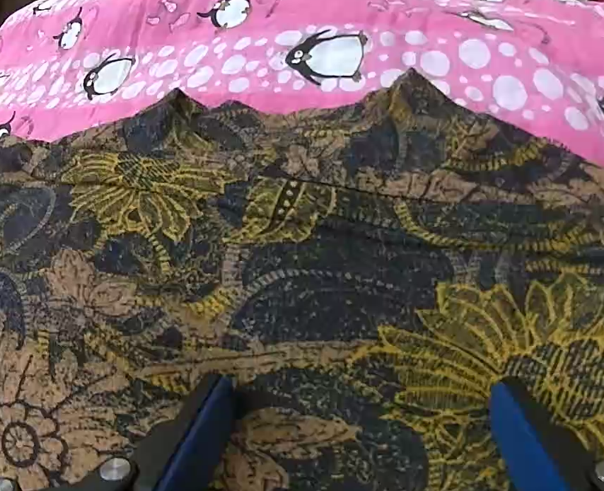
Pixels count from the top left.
(1) Of the pink penguin blanket at (519, 68) and the point at (306, 281), which has the smaller depth? Use a full sentence.
Solution: Of the pink penguin blanket at (519, 68) and the point at (306, 281), the camera is closer to the point at (306, 281).
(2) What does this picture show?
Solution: A dark fabric item with a floral pattern lies spread over a cloth printed with penguins, with the tips of a gripper at the bottom edge.
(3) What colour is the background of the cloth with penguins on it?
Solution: It is pink.
